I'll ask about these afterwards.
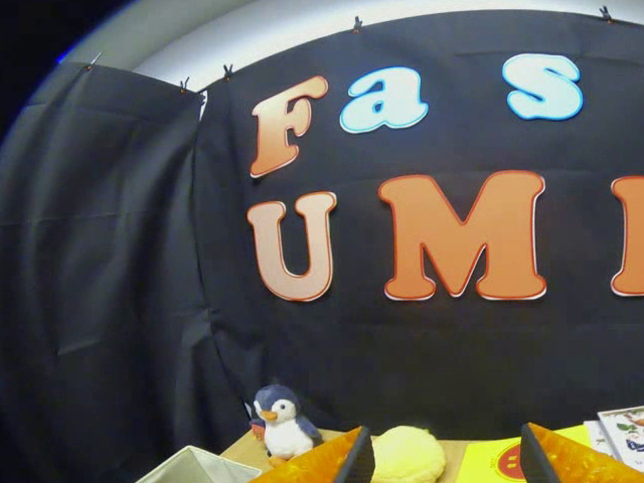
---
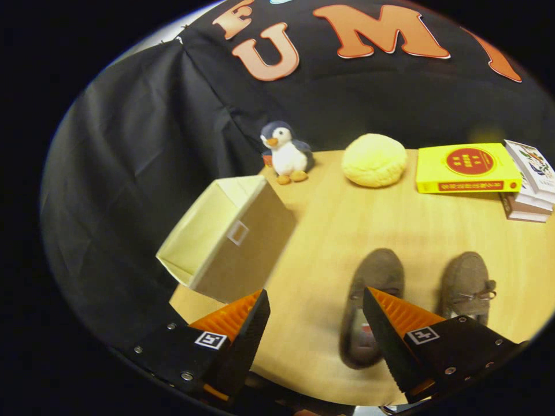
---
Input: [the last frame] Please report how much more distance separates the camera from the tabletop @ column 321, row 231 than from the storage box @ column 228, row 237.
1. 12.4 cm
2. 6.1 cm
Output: 1. 12.4 cm
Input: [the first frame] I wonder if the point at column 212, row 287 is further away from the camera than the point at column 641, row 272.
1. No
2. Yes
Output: 2. Yes
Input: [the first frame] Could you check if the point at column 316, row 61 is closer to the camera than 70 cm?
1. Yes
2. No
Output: 2. No
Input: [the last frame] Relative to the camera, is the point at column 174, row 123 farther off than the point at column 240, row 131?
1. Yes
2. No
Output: 2. No
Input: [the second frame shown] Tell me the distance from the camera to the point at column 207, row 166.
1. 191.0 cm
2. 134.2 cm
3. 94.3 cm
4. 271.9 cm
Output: 3. 94.3 cm
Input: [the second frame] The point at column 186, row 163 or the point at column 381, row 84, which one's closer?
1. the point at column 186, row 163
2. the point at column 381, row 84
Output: 2. the point at column 381, row 84
